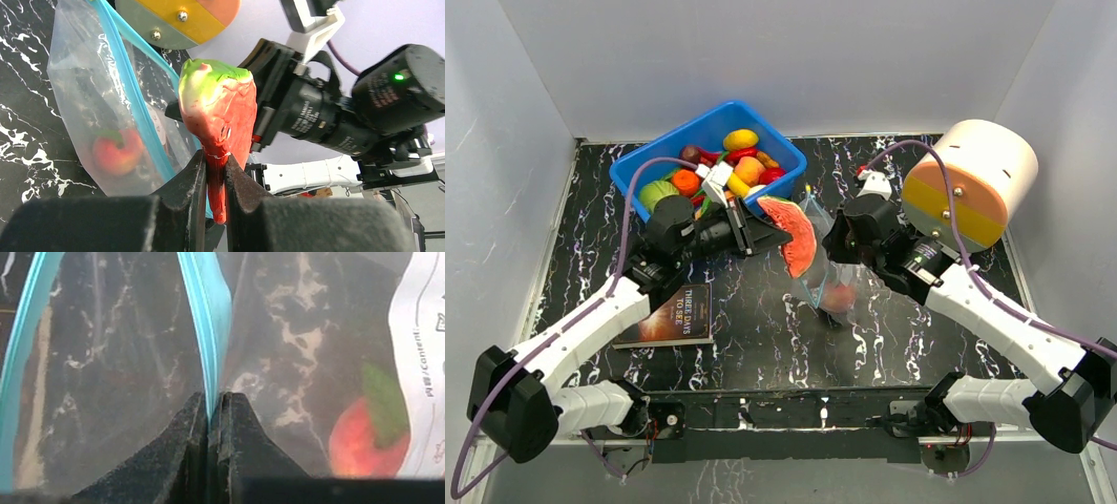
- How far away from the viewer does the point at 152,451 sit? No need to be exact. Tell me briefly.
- 0.10 m.
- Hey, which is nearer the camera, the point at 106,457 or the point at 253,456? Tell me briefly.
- Going with the point at 253,456.
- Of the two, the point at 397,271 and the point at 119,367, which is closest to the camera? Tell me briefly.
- The point at 397,271 is nearer.
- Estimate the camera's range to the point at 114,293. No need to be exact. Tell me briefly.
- The point at 114,293 sits about 0.41 m away.
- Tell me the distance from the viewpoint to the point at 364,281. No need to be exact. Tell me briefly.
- Estimated at 0.30 m.
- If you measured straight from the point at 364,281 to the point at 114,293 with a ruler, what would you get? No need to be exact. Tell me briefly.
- Approximately 0.20 m.
